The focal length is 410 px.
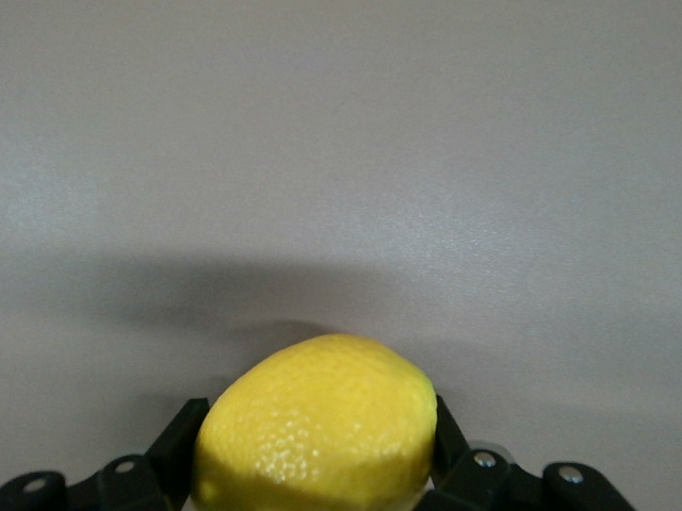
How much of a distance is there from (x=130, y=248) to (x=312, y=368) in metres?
0.11

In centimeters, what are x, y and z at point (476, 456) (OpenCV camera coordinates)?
(3.5, 5.3, 10.8)

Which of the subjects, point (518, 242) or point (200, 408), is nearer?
point (200, 408)

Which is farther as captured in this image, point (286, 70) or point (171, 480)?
point (286, 70)

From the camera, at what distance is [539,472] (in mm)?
178

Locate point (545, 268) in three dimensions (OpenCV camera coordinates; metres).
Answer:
(0.088, 0.005, 0.180)

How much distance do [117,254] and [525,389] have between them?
0.19 meters

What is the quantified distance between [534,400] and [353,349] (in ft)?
0.31

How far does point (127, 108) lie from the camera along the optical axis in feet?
0.61

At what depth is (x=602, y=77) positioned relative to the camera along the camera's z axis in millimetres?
182

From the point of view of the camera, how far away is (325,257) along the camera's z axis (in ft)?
0.59

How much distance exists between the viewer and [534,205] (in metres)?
0.18

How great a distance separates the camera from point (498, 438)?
0.18 m

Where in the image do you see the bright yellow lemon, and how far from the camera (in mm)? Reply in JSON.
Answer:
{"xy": [318, 426], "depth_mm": 116}

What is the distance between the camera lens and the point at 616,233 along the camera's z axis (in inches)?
7.08

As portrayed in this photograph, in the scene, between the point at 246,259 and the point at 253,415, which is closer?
the point at 253,415

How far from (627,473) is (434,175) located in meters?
0.15

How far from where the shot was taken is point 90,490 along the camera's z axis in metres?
0.10
